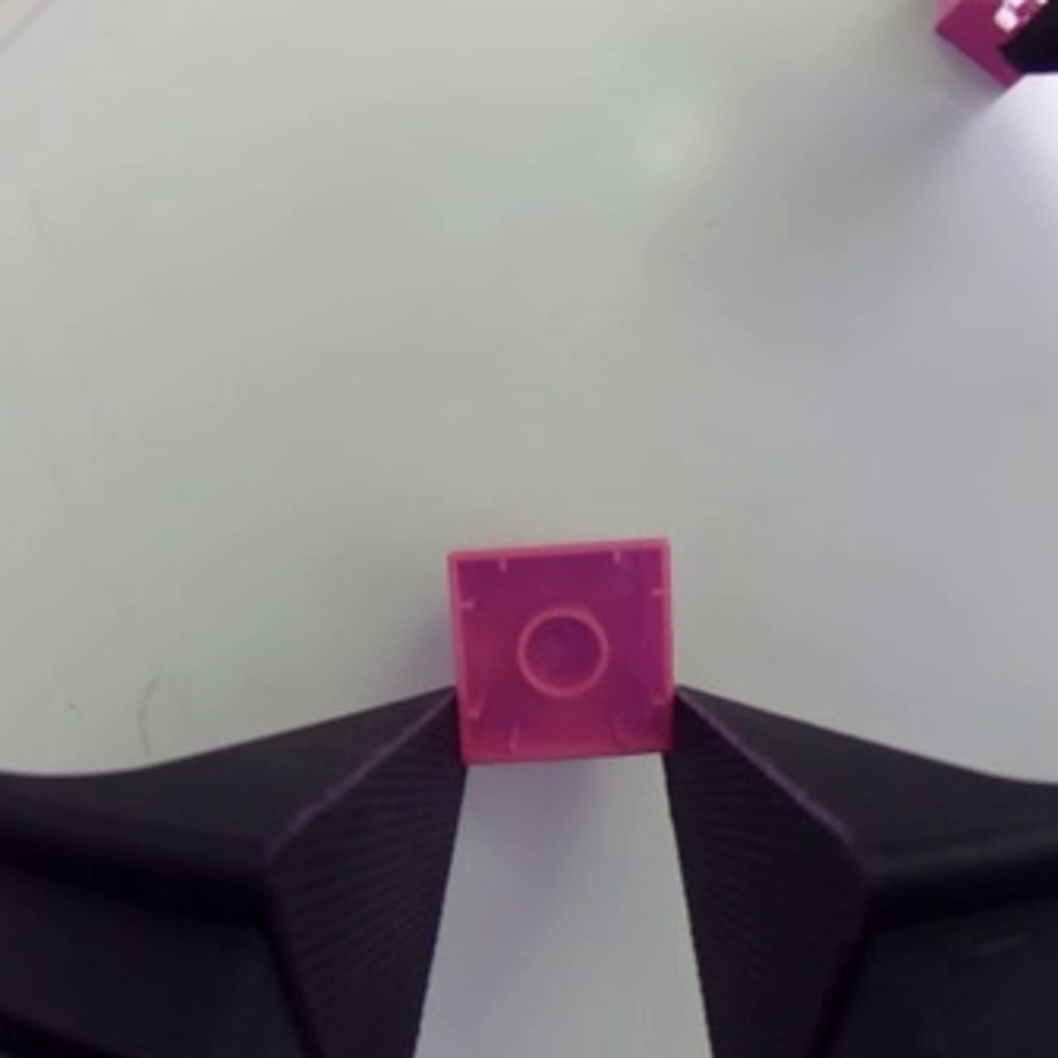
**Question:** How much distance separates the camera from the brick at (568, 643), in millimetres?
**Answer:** 105

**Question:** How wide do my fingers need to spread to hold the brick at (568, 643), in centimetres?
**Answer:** 3.3

